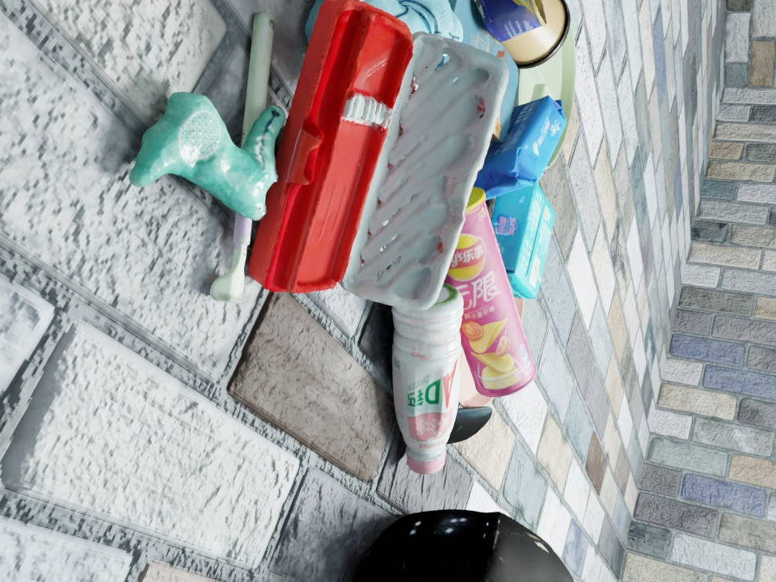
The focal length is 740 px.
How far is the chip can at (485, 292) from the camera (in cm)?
75.5
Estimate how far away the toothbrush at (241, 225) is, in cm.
47.9
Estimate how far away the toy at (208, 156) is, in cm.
44.3
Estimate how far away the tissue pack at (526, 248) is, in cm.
85.4
